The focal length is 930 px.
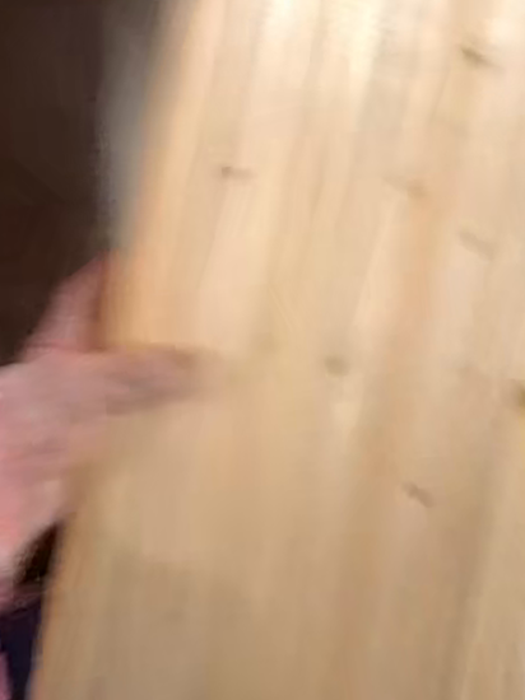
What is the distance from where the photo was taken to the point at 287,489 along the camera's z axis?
0.468m

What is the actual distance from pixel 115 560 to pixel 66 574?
2.4cm

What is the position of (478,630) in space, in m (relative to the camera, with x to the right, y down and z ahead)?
(0.102, 0.130, 0.478)

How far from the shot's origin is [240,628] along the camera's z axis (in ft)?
1.552

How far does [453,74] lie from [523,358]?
0.464ft

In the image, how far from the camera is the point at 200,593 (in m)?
0.468

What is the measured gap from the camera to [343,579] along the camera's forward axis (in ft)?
1.555

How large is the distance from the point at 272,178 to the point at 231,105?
4.1cm

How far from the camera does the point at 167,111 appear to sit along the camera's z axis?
43.4 centimetres

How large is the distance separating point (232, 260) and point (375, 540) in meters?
0.151

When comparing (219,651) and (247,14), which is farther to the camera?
(219,651)

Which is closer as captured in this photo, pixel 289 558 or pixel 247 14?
pixel 247 14

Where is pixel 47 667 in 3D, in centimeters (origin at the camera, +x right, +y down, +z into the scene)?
(-10.2, 14.7, 46.6)

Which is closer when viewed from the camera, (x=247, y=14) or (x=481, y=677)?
(x=247, y=14)

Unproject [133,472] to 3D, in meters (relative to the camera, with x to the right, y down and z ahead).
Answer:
(-0.062, 0.057, 0.455)

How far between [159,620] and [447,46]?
31.0 cm

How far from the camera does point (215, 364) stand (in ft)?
1.493

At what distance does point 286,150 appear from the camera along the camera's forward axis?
1.441 feet

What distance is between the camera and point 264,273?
0.449 meters

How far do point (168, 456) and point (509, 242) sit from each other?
0.636 ft

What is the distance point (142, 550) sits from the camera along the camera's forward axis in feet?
1.511
